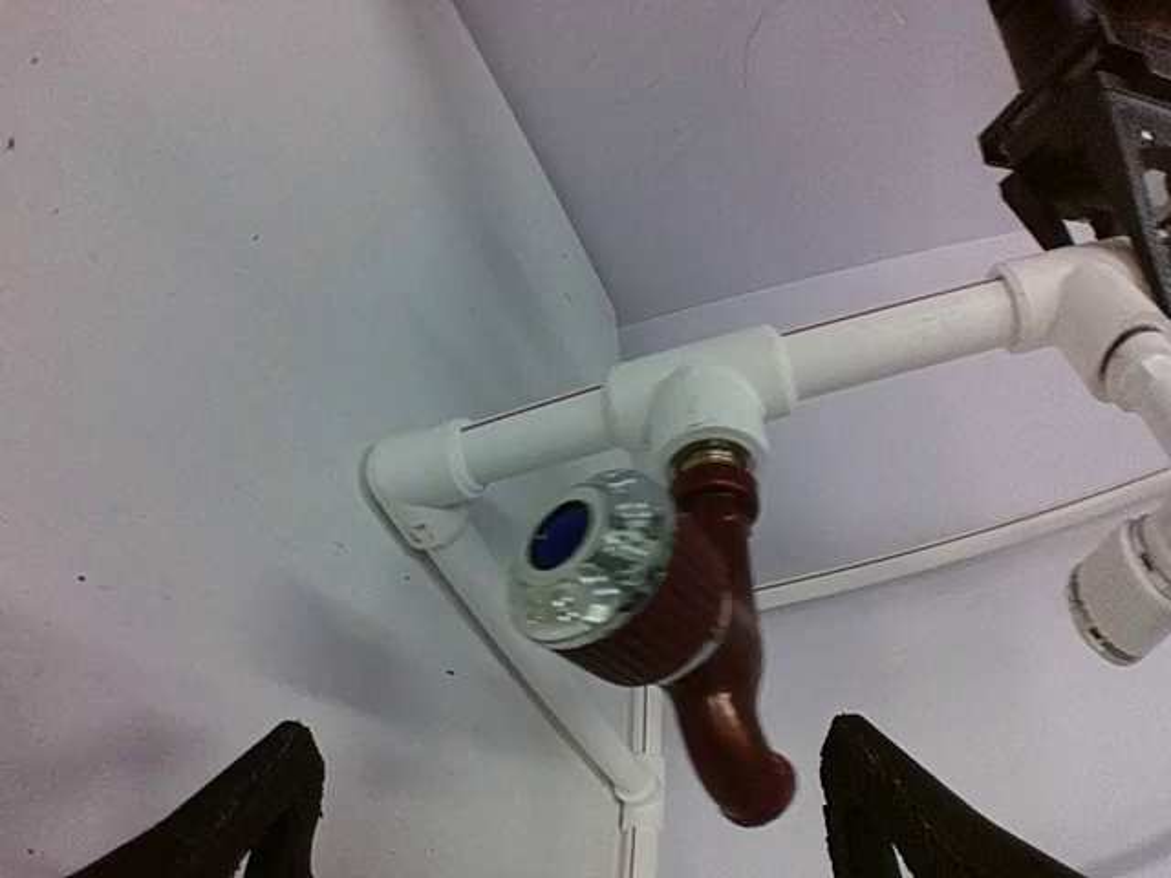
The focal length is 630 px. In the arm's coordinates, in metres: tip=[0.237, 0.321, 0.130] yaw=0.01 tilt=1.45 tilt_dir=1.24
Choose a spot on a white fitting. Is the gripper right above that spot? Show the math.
White fitting: pixel (1080, 297)
Spot straight below the gripper: (136, 748)
Offset right in the image ≈ 0.041 m
Offset up in the image ≈ 0.116 m
Image right, in the arm's axes = (cos(yaw), sin(yaw)) = (cos(0.01), sin(0.01)) = (1.000, 0.010)
Image up, in the arm's axes = (-sin(yaw), cos(yaw)) = (-0.010, 1.000)
Move = offset right × image right + offset up × image up = 0.041 × (1.000, 0.010) + 0.116 × (-0.010, 1.000) = (0.040, 0.116) m
New position = tip + move = (0.237, 0.321) + (0.040, 0.116) = (0.277, 0.437) m
Length of the move = √(0.040² + 0.116²) = 0.123 m
Lined up (within 0.02 m)? 0.123 ≥ 0.02, so no
